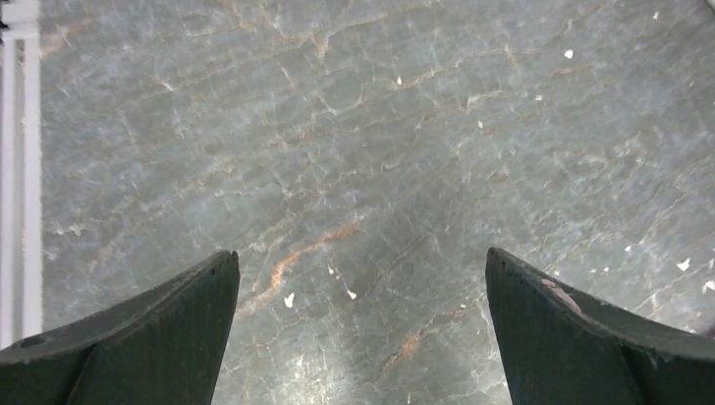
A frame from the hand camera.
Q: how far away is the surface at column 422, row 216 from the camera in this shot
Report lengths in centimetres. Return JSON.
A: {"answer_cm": 34.0}
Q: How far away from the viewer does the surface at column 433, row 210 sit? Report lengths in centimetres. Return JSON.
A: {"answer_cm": 34.1}
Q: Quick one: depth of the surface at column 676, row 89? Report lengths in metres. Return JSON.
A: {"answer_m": 0.371}
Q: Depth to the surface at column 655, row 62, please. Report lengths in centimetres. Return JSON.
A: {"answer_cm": 37.8}
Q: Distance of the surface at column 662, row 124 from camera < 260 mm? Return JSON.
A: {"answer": false}
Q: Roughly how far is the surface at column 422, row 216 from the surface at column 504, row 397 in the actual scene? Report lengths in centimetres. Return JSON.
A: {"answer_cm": 14.7}
